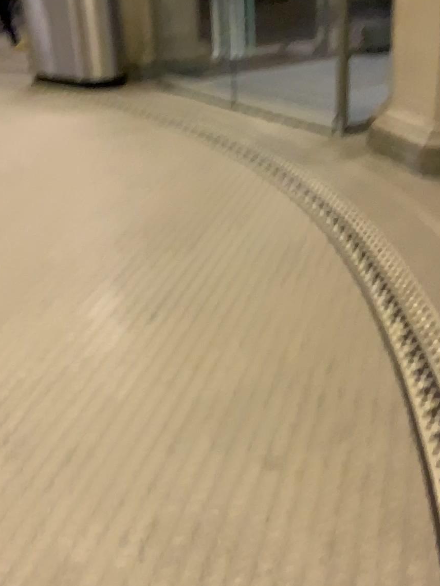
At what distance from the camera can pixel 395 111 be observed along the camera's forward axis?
501 cm

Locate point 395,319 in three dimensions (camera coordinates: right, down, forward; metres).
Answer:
(0.64, 0.10, 2.99)

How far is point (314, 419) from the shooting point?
7.88 ft

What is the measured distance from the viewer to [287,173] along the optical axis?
4.73 meters

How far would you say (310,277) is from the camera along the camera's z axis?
11.0 feet

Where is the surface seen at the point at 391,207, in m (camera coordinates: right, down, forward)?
(0.86, -0.43, 4.12)

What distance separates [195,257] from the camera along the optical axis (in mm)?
3616

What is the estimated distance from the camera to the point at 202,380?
2.63 m

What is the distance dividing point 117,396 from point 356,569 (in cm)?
102

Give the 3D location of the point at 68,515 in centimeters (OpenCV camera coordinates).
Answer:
(-39, 56, 205)

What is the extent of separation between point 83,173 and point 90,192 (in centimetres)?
41

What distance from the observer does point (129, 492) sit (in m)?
2.13

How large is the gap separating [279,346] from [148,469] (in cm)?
78

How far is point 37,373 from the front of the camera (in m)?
2.73

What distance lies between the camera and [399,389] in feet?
8.32
